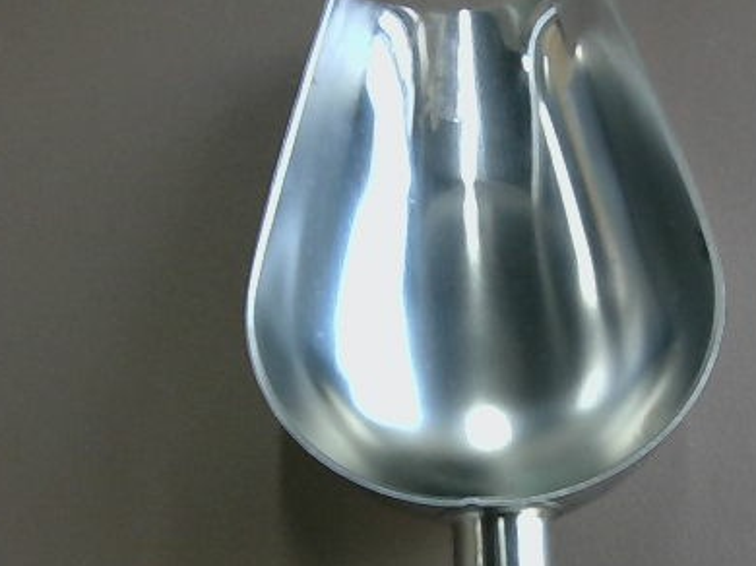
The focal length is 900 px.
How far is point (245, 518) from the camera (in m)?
0.21
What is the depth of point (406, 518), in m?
0.21
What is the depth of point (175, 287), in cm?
22.6
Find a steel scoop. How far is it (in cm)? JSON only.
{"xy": [485, 311], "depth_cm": 20.0}
